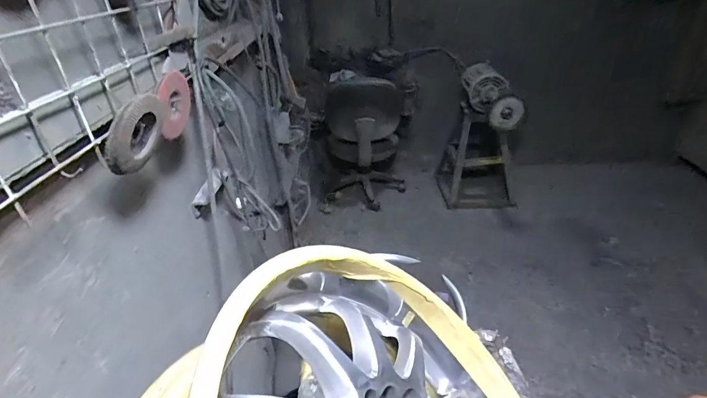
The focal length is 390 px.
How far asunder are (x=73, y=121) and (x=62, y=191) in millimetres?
81

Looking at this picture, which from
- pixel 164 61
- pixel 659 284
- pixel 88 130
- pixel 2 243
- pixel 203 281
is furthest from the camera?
pixel 659 284

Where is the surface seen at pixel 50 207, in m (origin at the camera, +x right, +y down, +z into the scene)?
(-0.307, 0.009, 0.391)

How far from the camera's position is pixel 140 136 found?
44.3cm

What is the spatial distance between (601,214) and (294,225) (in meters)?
1.41

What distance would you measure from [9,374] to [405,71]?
5.867 ft

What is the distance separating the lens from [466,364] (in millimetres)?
570

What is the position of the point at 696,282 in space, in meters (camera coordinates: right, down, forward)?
(1.292, 0.314, 1.455)

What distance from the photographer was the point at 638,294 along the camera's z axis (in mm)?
1466

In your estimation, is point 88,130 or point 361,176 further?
point 361,176

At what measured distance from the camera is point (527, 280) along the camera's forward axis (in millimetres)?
1624

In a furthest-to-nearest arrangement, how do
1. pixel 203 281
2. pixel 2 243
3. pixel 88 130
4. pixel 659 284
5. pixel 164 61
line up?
pixel 659 284
pixel 203 281
pixel 164 61
pixel 88 130
pixel 2 243

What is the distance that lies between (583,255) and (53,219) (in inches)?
70.83

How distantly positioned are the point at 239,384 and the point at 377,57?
1495mm

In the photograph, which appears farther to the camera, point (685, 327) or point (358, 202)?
point (358, 202)

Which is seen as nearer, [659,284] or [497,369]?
[497,369]

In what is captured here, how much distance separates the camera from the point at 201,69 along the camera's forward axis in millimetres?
614

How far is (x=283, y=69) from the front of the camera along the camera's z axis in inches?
47.88

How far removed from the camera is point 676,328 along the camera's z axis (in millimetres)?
1364

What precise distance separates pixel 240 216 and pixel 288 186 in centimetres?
66.9

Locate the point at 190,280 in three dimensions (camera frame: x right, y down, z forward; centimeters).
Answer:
(-28.9, 14.5, 68.7)

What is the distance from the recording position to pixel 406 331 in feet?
1.87

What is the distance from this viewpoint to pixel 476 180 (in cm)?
203.6
